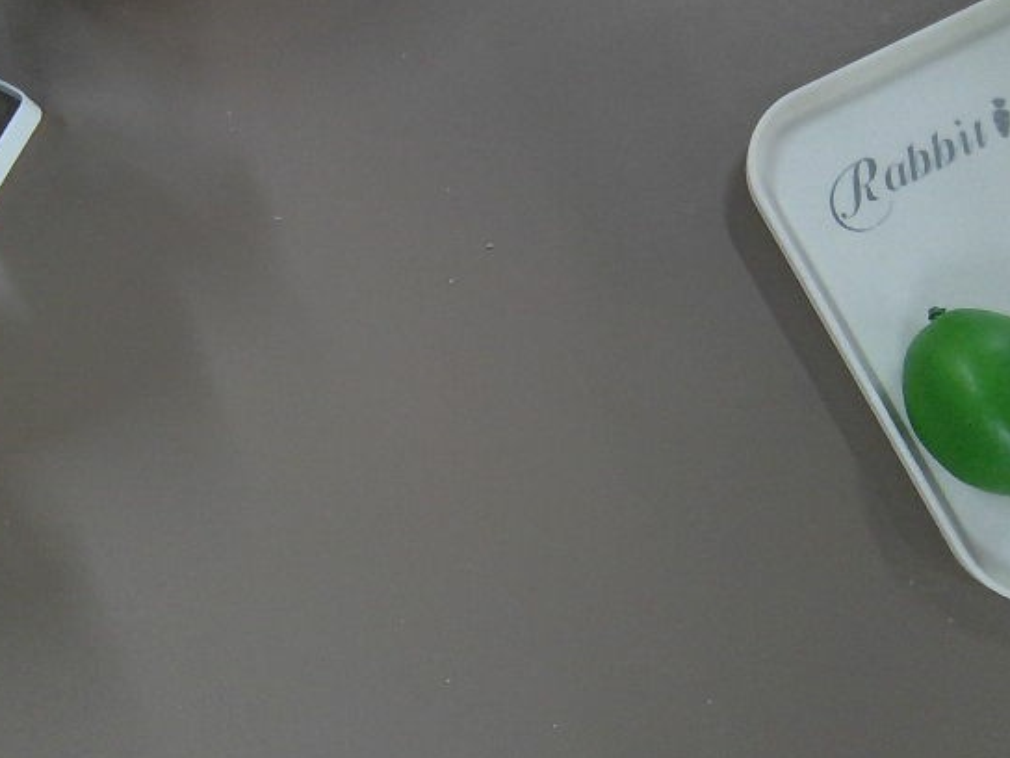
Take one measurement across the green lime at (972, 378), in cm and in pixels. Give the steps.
True size: about 6.3 cm
Endpoints: (972, 309), (972, 485)
Size in the image = 485 - 309 = 176 px
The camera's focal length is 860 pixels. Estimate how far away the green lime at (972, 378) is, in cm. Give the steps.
Depth = focal length * true size / size in the image = 860 * 6.3 / 176 = 30.8 cm
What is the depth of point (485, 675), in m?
0.332
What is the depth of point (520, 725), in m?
0.329
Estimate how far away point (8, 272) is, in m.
0.365
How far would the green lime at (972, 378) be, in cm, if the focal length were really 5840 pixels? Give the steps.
Depth = focal length * true size / size in the image = 5840 * 6.3 / 176 = 209.0 cm
